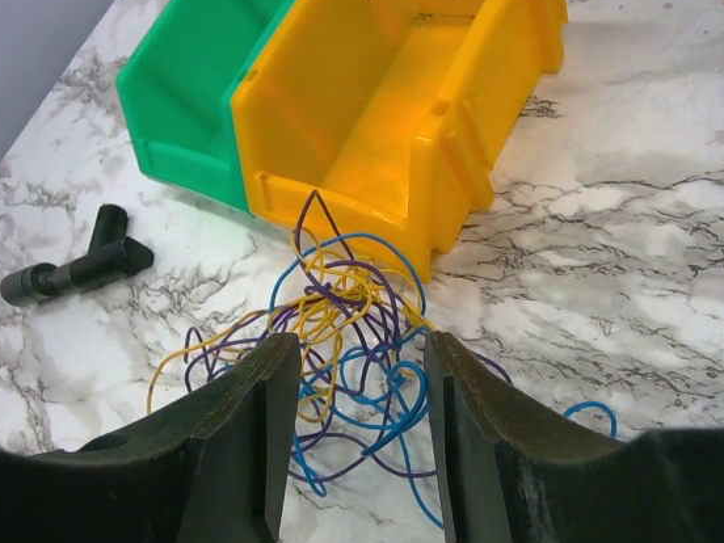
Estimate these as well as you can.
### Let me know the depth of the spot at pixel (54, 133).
528 millimeters.

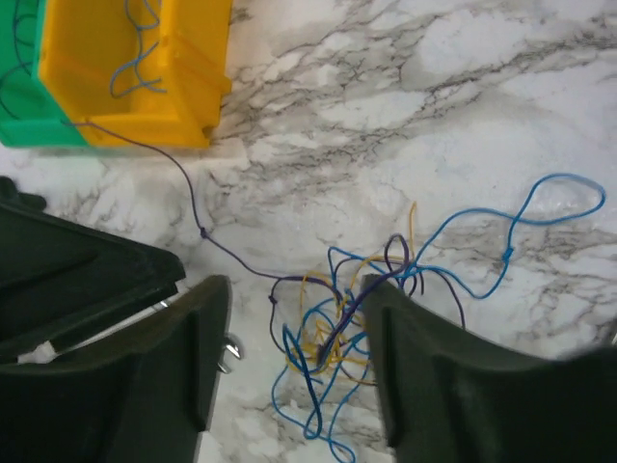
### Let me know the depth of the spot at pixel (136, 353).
74 millimeters.

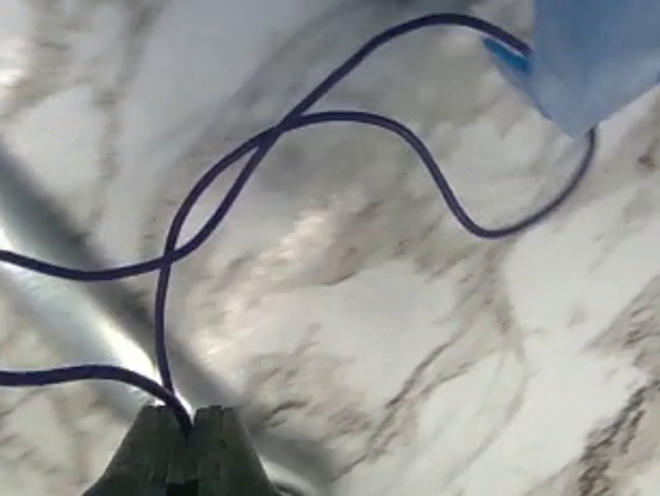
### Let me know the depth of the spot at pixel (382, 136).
177 millimeters.

